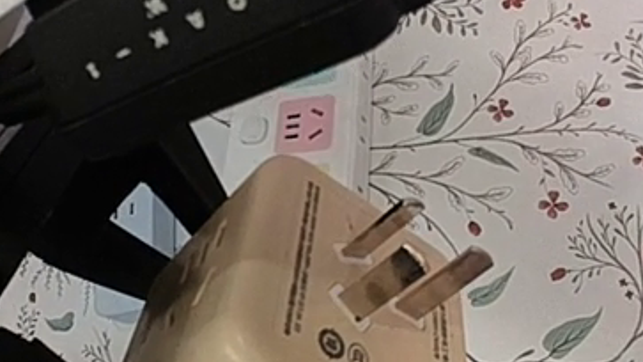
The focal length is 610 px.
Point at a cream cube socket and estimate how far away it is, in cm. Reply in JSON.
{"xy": [305, 313], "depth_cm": 9.7}
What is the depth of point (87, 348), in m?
0.359
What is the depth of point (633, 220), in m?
0.259
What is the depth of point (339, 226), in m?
0.118
